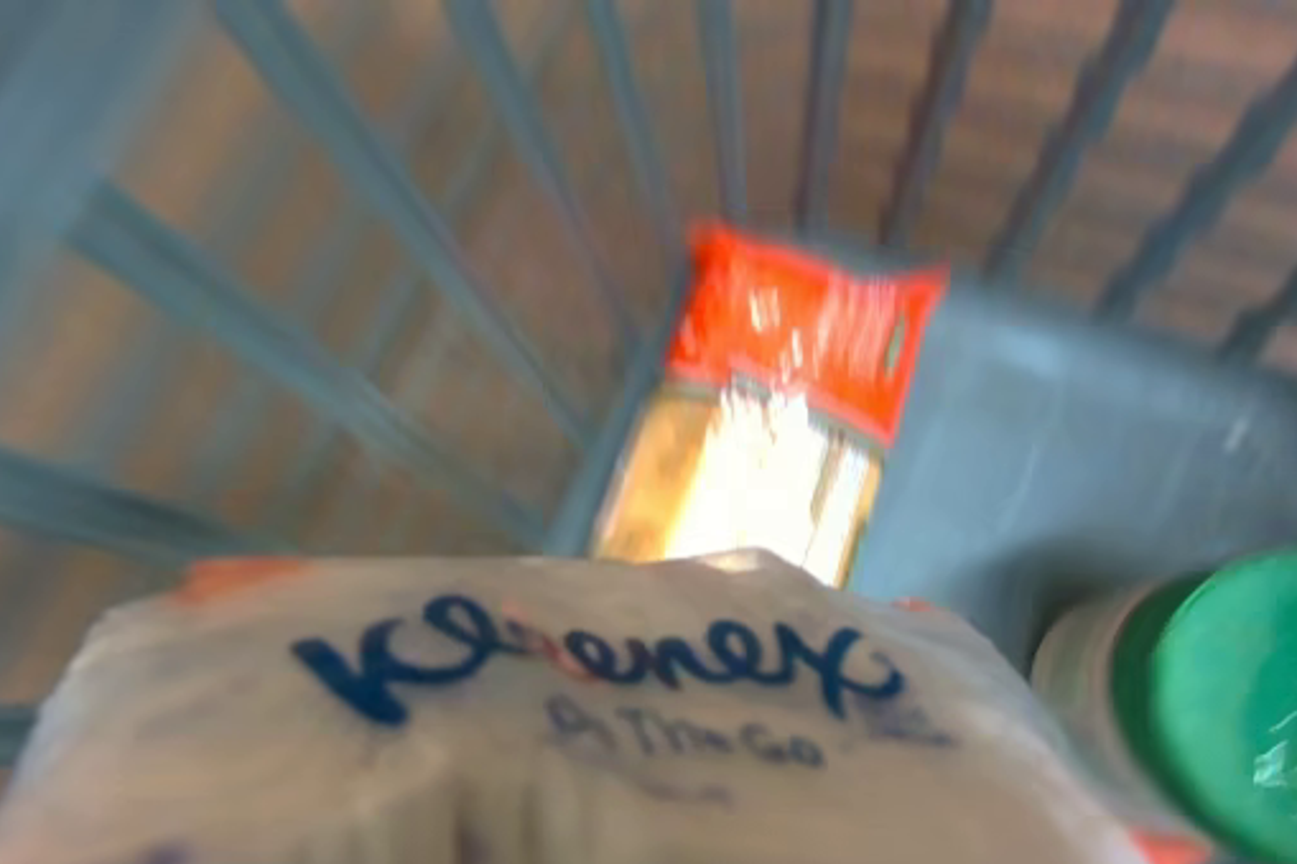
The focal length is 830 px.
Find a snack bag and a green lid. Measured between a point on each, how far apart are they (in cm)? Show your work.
Snack bag: at (786, 406), depth ≈ 26.0 cm
Green lid: at (1257, 714), depth ≈ 16.7 cm
Difference in the image plane ≈ 9.8 cm
Depth difference = 26.0 − 16.7 = 9.3 cm
Straight-line distance = √(difference in the image plane² + depth difference²) = √(9.8² + 9.3²) = 13.5 cm
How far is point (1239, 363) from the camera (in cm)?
24.9
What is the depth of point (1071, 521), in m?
0.260
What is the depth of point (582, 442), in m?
0.266
